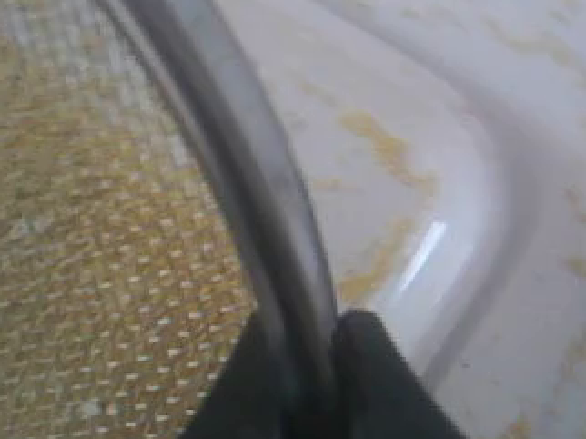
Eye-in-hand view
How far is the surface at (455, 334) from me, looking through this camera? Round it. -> 0.21 m
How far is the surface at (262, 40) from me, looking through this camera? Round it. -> 0.20 m
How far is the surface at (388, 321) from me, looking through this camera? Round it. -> 0.21 m
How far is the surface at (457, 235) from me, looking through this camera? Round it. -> 0.21 m
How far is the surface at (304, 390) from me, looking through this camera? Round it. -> 0.10 m
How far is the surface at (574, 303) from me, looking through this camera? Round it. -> 0.21 m
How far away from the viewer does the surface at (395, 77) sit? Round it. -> 0.20 m
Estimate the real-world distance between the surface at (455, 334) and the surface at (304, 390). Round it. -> 0.11 m
